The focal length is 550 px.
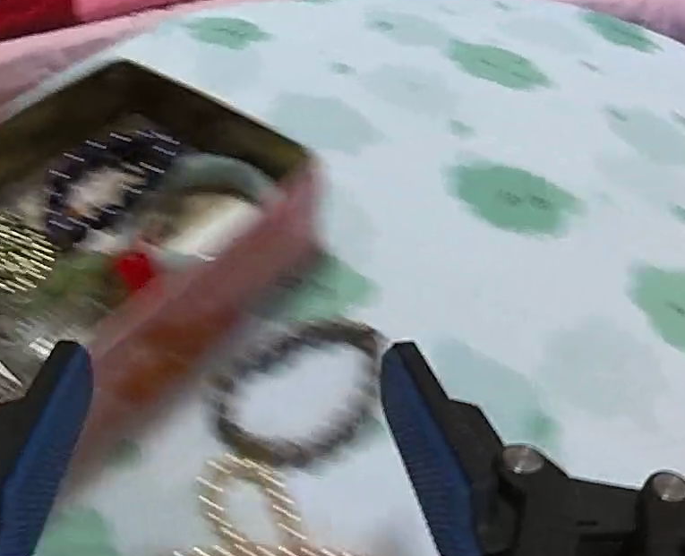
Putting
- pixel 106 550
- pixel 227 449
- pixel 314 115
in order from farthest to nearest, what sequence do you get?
1. pixel 314 115
2. pixel 227 449
3. pixel 106 550

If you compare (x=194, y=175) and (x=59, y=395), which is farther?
(x=194, y=175)

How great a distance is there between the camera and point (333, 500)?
17.1 centimetres

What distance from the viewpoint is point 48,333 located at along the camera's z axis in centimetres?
19.2

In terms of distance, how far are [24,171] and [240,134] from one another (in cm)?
12.3

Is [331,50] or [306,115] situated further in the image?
[331,50]

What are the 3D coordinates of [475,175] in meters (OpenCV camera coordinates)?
(0.068, -0.049, 0.267)

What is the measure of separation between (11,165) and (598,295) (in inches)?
11.42

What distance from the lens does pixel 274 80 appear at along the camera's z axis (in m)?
0.318

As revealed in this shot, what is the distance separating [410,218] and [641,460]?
14.7cm

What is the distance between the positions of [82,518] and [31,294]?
3.80 inches

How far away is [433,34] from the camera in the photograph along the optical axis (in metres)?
0.349

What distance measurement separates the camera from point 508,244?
23.8 centimetres

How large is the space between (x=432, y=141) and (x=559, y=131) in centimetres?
7.6

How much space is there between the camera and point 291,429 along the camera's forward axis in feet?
0.608

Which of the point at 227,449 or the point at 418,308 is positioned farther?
the point at 418,308

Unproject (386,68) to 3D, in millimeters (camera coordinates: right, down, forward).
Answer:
(31, -129, 325)

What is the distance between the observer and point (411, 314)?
0.218 metres

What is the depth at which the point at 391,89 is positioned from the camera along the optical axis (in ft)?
1.023

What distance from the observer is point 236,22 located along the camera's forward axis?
0.360 meters

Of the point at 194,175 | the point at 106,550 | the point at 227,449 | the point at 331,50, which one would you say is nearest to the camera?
the point at 106,550

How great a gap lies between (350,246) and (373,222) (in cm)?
1.7

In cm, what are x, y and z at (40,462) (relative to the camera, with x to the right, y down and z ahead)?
(-4.7, 3.2, 7.7)
